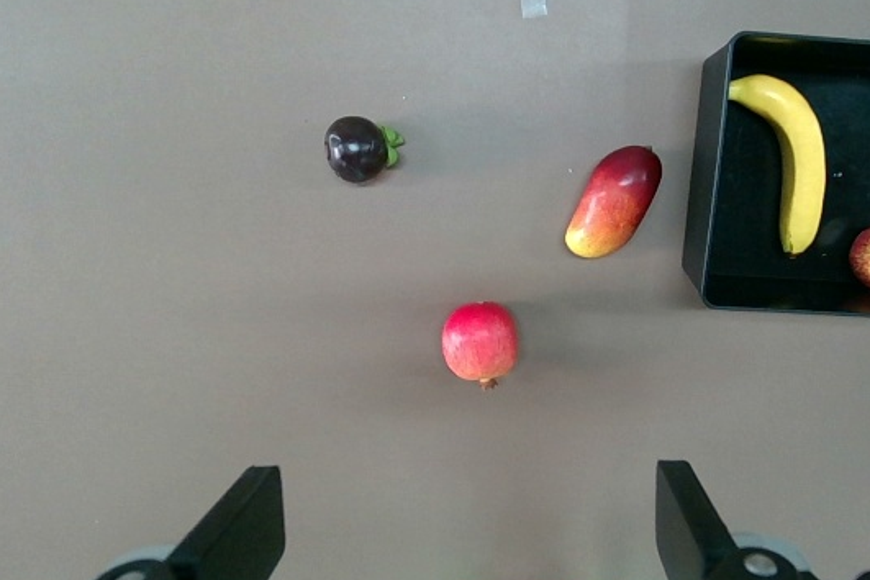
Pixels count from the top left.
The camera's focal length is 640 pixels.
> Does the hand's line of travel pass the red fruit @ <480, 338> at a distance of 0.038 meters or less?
Nope.
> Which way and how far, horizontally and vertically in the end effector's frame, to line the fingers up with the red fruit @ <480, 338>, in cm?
Left by 2.1 centimeters and down by 7.2 centimeters.
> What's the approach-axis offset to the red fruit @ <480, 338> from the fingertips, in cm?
Around 43.6 centimeters.
